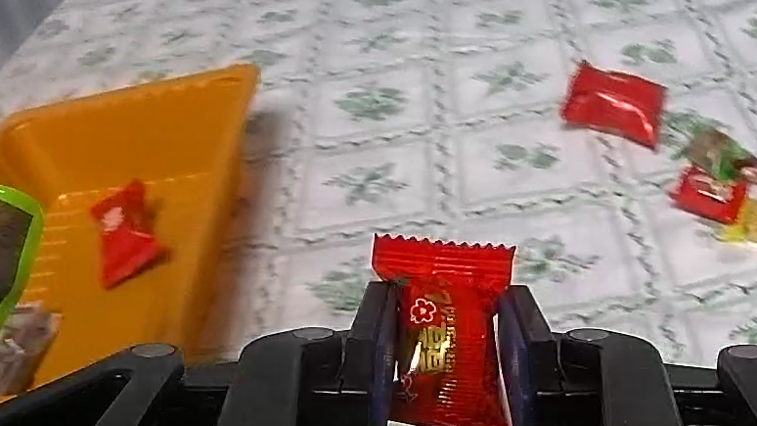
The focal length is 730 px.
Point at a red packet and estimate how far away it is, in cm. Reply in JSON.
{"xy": [446, 357], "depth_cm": 13.0}
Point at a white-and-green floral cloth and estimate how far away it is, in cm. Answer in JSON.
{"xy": [419, 44], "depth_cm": 58.0}
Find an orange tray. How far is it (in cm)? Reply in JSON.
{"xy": [174, 132], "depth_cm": 48.3}
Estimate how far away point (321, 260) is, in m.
0.408
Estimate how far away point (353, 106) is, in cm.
52.8
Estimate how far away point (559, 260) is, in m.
0.375
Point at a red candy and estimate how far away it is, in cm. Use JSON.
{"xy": [625, 106], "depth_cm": 43.7}
